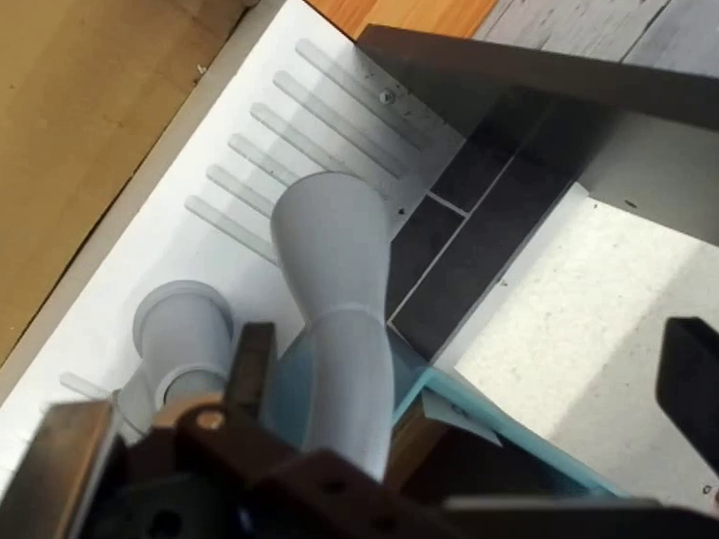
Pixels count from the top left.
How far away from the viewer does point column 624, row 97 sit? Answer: around 16.8 cm
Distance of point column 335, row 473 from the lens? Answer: around 9.3 cm
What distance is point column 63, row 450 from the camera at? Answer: around 10.3 cm
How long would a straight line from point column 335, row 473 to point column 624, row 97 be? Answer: around 12.1 cm
